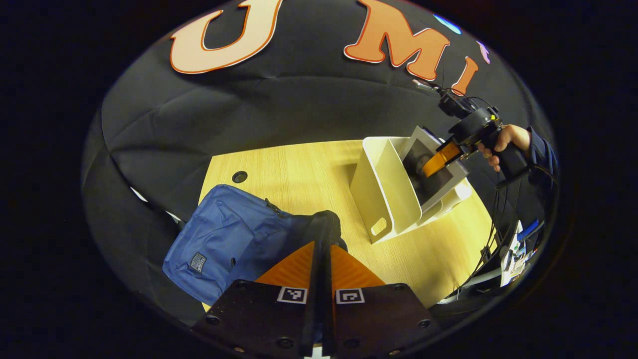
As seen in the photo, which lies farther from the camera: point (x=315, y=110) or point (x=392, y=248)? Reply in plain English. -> When point (x=315, y=110) and point (x=392, y=248) are compared by camera distance, the farther is point (x=315, y=110).
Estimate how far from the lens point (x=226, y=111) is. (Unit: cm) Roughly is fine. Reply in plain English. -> From where the picture was taken, point (x=226, y=111) is about 38 cm away.
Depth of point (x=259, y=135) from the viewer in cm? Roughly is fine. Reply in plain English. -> Point (x=259, y=135) is at a depth of 53 cm.
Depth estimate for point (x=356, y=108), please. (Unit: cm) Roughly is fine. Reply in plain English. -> The depth at point (x=356, y=108) is 49 cm.
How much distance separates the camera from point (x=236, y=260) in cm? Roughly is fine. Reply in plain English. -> The depth of point (x=236, y=260) is 27 cm.
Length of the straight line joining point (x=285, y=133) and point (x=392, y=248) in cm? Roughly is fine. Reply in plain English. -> A string stretched from point (x=285, y=133) to point (x=392, y=248) would measure 57 cm.
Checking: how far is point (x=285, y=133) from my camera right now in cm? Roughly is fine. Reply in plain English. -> The depth at point (x=285, y=133) is 56 cm.
